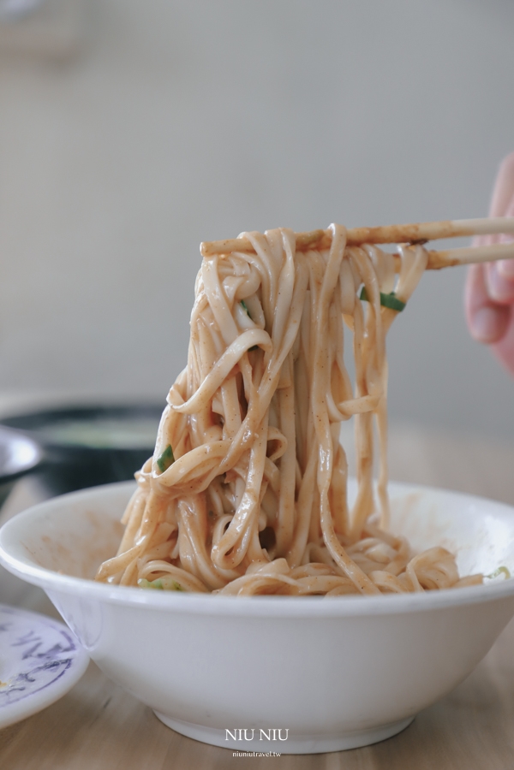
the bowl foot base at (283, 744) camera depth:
14.1 inches
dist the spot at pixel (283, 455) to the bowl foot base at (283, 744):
4.7 inches
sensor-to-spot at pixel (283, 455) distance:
17.1 inches
